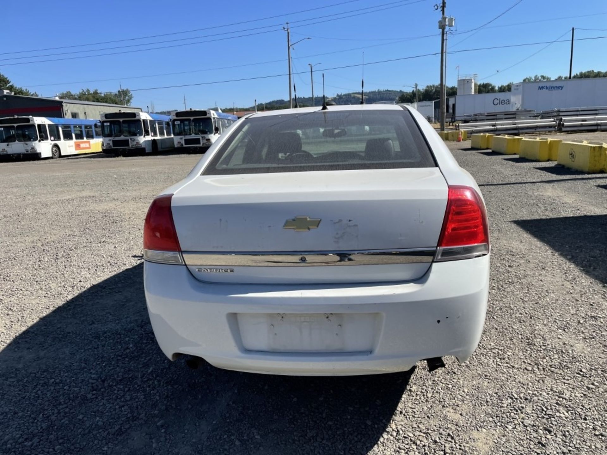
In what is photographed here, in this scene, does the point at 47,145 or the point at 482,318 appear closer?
the point at 482,318

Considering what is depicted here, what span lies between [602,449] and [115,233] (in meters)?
6.40

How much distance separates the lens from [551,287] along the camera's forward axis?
4.04 metres

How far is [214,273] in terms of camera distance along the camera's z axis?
2164 mm

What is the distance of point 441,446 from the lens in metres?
2.18

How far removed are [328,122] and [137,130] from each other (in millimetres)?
29341

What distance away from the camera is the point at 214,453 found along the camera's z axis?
7.23 feet

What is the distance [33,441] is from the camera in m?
2.31

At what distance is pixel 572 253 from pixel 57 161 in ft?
96.0

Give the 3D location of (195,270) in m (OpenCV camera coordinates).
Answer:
(-0.53, 0.21, 2.18)

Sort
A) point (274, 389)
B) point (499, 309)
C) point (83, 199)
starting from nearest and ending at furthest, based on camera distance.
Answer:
point (274, 389)
point (499, 309)
point (83, 199)

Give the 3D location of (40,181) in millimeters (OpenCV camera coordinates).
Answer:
(-8987, -1560, 15203)

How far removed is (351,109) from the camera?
134 inches

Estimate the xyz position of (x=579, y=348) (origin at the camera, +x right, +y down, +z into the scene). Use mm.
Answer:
(1854, 812, 2988)

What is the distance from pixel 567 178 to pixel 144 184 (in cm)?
1093

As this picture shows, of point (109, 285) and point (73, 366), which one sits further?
point (109, 285)

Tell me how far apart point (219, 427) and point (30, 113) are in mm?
57147

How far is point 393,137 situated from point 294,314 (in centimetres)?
140

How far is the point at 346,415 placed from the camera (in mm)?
2453

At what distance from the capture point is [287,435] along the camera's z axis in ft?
7.59

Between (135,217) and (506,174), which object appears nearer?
(135,217)

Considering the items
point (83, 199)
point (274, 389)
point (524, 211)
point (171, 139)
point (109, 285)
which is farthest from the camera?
point (171, 139)

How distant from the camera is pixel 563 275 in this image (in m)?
4.30
